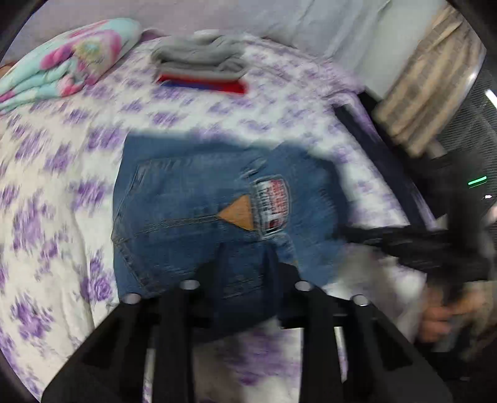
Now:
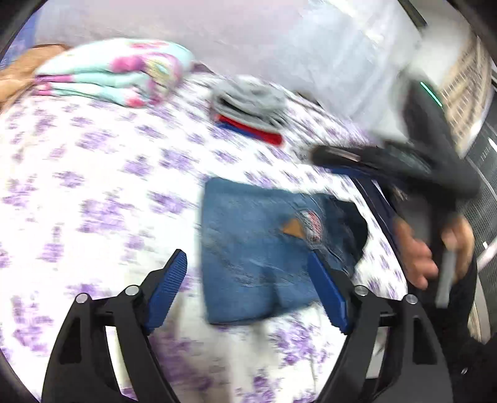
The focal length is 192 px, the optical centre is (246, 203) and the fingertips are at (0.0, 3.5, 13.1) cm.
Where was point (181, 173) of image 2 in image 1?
[106, 150]
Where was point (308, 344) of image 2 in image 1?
[276, 358]
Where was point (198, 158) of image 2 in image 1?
[129, 127]
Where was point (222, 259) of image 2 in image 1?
[128, 263]
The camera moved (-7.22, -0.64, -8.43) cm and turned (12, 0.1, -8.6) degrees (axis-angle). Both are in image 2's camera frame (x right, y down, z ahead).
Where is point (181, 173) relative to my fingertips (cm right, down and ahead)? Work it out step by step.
Same point in image 1: (106, 150)
Lens distortion: too large to triangulate
Estimated depth ≈ 28.9 cm
Right of the camera ≈ -10.3 cm
Down from the camera ≈ -4.9 cm
From the fingertips = (right, down, depth) − fingertips = (-10.3, -4.9, 28.9) − (0.0, 3.5, 13.1) = (-10.3, -8.4, 15.8) cm
Is that point where the fingertips would close? no
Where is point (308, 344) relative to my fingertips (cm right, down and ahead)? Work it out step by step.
Same point in image 1: (276, 358)
Lens distortion: noticeable, but triangulation still works here
Without the rotation = (276, 358) rotated by (-12, -0.1, 8.6) degrees = (250, 443)
Disparity in y = 443 − 344 = 99 px
Pixels from centre = 443 − 203 = 240 px
Depth = (focal length × move down − pixels from centre × move ahead) / disparity = (192 × (-0.64) − 240 × (-8.43)) / 99 = (-122.88 − (-2023.2)) / 99 = 1900.32 / 99 = 19.2 cm
Right of the camera ≈ 8.2 cm
Down from the camera ≈ 18.5 cm
From the fingertips = (right, down, depth) − fingertips = (8.2, 18.5, 19.2) − (0.0, 3.5, 13.1) = (8.2, 15.0, 6.1) cm
Is that point where the fingertips would close? no
